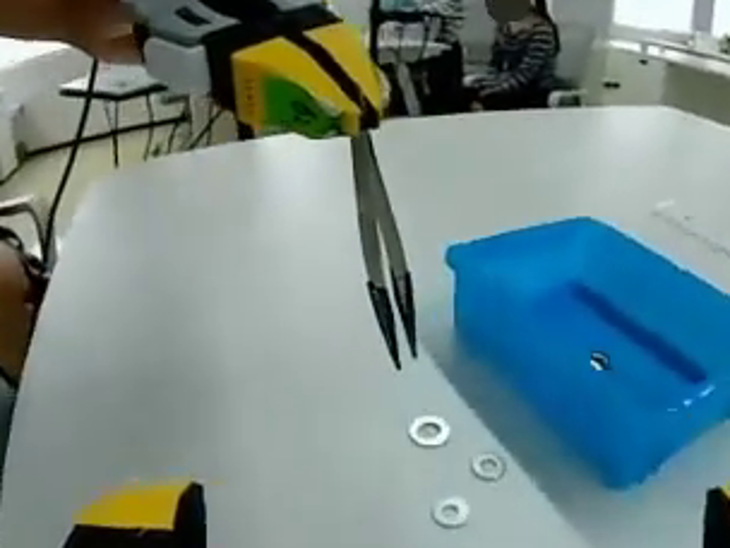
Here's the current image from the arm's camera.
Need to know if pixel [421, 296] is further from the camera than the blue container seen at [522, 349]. Yes
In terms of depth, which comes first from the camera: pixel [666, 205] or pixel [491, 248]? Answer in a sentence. Pixel [491, 248] is nearer the lens.
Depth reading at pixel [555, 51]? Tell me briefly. Maybe 200.2 cm.
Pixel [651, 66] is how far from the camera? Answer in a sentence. It's 254.3 cm away.
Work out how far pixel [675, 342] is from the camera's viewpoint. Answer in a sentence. It's roughly 26.2 cm from the lens.
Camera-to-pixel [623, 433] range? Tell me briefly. 18.0 cm.
